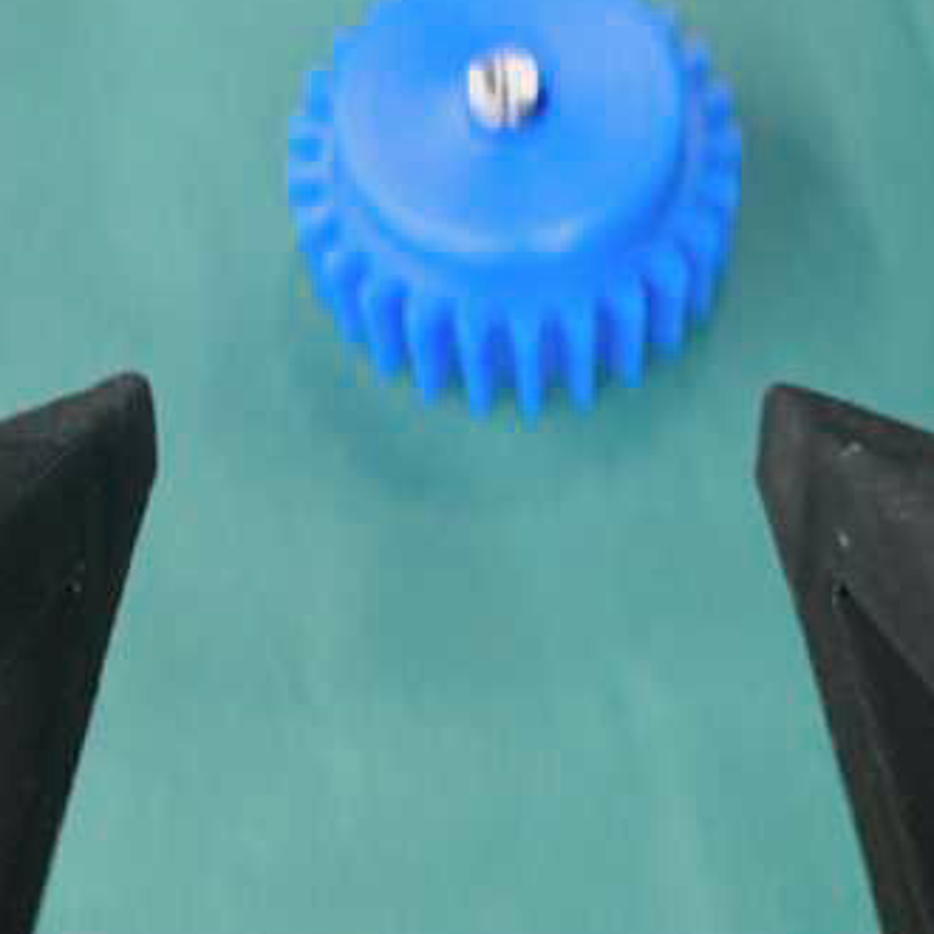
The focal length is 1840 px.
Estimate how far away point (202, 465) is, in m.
0.328
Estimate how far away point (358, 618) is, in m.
0.314
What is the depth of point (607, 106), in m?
0.304
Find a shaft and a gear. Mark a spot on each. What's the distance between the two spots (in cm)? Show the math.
Shaft: pixel (505, 86), depth ≈ 30.2 cm
Gear: pixel (516, 185), depth ≈ 29.8 cm
Offset in the image plane ≈ 1.7 cm
Depth offset = 30.2 - 29.8 = 0.4 cm
Distance = √(offset in the image plane² + depth offset²) = √(1.7² + 0.4²) = 1.7 cm
